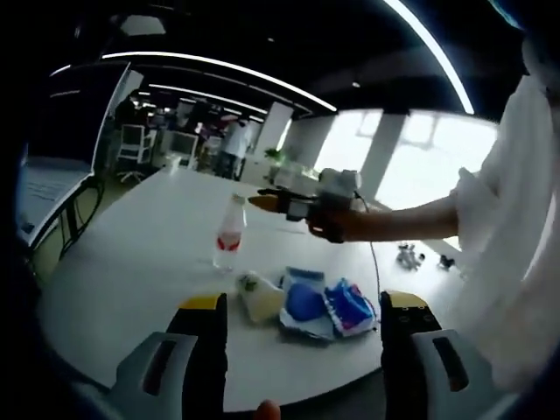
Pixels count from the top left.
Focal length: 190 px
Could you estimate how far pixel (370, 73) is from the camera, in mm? 2433 millimetres.
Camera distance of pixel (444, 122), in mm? 1926 millimetres.
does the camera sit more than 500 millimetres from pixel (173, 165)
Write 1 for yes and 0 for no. 1
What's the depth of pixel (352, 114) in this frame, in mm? 3810 millimetres.
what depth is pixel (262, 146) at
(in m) 5.372 metres.
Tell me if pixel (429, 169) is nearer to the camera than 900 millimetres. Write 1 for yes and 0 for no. 0
